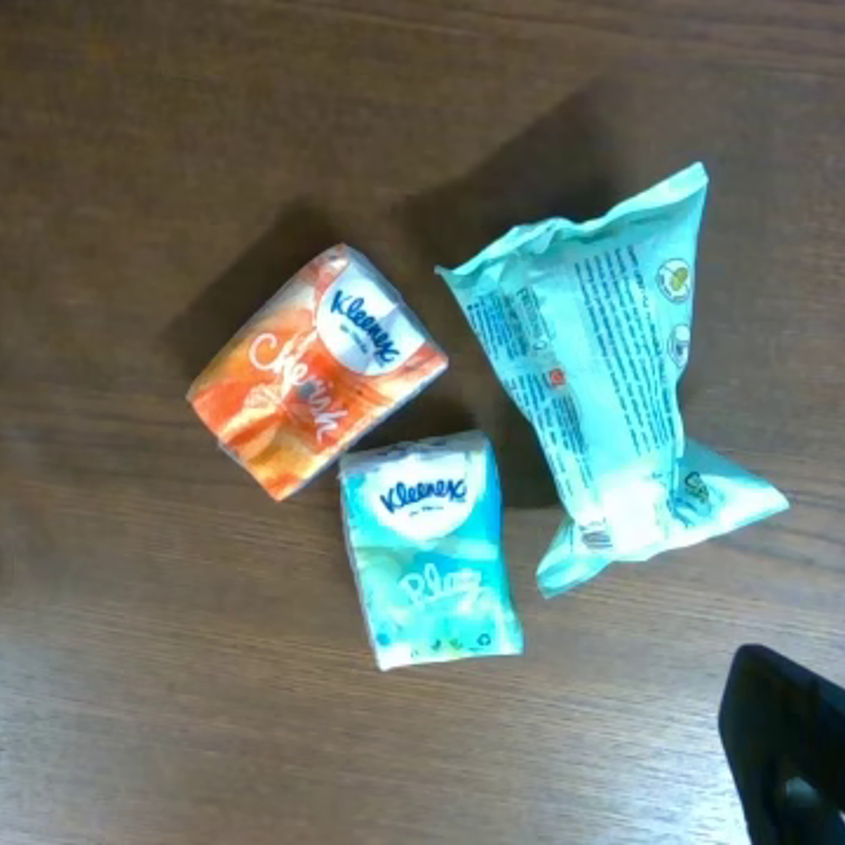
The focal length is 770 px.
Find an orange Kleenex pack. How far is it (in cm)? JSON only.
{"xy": [332, 355], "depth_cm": 25.1}
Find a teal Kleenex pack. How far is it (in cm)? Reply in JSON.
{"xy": [421, 489], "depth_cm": 25.1}
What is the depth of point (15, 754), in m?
0.317
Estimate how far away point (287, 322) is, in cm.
25.1
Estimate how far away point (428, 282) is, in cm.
26.8
